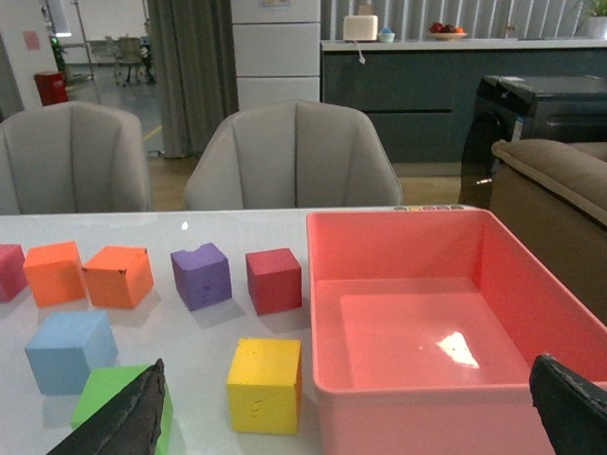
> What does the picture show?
A table with several colored blocks and a red bin sits in front of gray chairs, with a kitchen area behind.
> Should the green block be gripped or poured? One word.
Gripped
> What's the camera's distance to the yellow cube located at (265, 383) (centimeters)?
37.7 cm.
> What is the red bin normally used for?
It is normally used for holding or storing things.
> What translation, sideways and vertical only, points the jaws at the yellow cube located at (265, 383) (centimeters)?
3.3 cm left; 20.2 cm down.
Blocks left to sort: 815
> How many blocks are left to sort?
There are 815 blocks left to sort.
